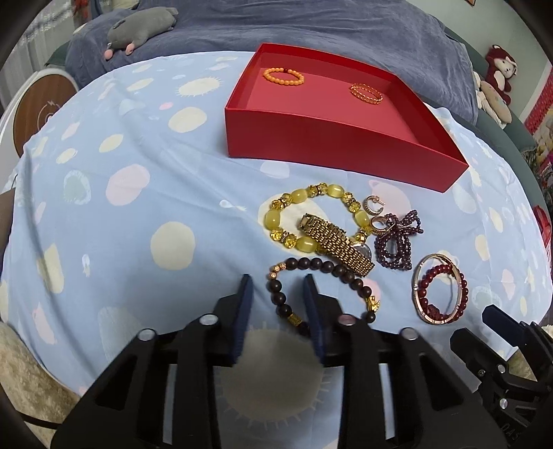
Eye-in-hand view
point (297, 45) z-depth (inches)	24.1
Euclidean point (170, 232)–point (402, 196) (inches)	7.8
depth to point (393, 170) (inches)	6.8
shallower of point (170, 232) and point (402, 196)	point (170, 232)
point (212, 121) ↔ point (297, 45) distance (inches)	29.1
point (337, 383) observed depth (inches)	3.9
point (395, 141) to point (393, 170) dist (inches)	1.4
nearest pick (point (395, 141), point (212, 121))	point (395, 141)
